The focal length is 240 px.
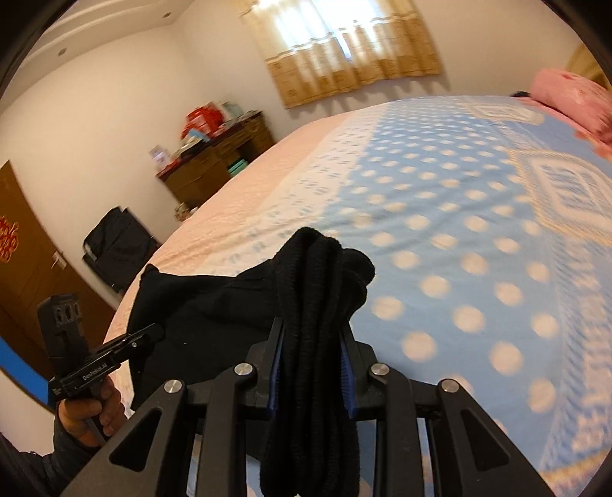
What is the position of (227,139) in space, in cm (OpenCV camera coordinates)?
(-77.5, -118.7, 192.1)

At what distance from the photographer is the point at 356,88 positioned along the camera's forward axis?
1.629m

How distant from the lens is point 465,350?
0.170 metres

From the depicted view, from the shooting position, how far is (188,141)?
1848 mm

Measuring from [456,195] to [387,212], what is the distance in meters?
0.122

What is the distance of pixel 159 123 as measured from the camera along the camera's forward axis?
1754mm

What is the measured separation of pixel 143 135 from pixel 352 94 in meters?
2.084

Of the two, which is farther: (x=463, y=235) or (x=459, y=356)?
(x=463, y=235)

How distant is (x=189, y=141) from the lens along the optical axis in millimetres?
1826

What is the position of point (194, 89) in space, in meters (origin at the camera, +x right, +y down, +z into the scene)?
(-1.362, -2.082, 1.973)

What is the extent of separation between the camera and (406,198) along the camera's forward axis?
36.0 centimetres

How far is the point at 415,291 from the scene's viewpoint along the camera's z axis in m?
0.240

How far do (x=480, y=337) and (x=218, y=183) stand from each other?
2116 mm

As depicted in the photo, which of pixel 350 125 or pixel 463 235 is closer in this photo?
pixel 463 235

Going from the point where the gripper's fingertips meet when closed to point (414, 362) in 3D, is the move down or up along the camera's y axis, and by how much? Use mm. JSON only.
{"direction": "down", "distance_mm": 55}

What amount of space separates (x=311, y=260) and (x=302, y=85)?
2.404 m

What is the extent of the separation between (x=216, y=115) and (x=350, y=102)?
143.0 centimetres

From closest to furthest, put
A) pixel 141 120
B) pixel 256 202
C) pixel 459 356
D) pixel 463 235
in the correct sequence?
1. pixel 459 356
2. pixel 463 235
3. pixel 256 202
4. pixel 141 120

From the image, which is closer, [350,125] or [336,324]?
[336,324]

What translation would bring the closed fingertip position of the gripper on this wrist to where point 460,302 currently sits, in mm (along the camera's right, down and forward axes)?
(157, 4, 75)

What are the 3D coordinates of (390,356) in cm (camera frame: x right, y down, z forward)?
(7.8, 8.8, 20.3)

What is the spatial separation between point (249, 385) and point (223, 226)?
0.564 meters

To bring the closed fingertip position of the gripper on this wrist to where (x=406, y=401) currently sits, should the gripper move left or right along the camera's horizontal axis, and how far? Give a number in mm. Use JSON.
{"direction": "right", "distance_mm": 29}

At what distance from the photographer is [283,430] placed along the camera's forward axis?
0.260ft

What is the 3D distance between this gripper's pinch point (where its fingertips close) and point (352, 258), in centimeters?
4.6

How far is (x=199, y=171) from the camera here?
170.8 cm

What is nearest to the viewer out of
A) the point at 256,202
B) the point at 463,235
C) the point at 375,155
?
the point at 463,235
